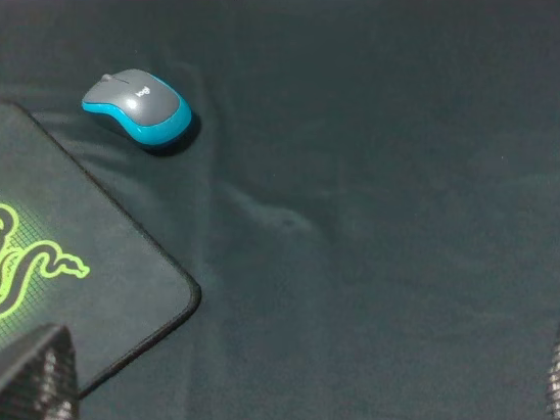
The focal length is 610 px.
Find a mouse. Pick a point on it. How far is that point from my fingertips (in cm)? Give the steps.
Where the fingertips would meet: at (310, 366), depth ~ 12.0 cm
Mouse: at (147, 108), depth ~ 46.4 cm
Forward = object depth - fingertip depth = 46.4 - 12.0 = 34.4 cm
Right of the fingertips ~ -10.9 cm
Down from the fingertips ~ -10.6 cm
Total distance = sqrt(forward**2 + right**2 + down**2) = sqrt(34.4**2 + (-10.9)**2 + (-10.6)**2) = 37.6 cm
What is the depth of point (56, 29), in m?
0.602
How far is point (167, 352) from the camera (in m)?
0.378
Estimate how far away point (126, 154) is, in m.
0.488
